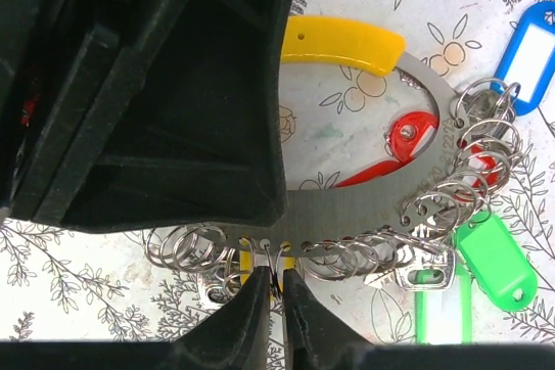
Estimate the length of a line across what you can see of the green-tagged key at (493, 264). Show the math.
Physical size ≈ 2.2 cm
Edge pixels: (476, 276), (521, 248)
Size in pixels = √((521 − 476)² + (276 − 248)²) = 53 px
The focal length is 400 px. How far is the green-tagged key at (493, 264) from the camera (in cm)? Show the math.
Depth = focal length × physical size ÷ size in pixels = 400 × 2.2 ÷ 53 = 16.6 cm
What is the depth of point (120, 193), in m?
0.10
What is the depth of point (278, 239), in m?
0.16
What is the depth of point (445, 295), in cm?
17.0
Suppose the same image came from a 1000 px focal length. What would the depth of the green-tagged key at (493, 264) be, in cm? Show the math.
Depth = focal length × physical size ÷ size in pixels = 1000 × 2.2 ÷ 53 = 41.5 cm
